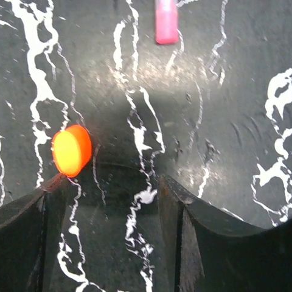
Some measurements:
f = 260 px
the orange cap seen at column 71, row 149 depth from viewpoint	0.142m
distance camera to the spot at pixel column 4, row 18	0.156m
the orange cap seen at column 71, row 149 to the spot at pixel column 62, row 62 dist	0.060m
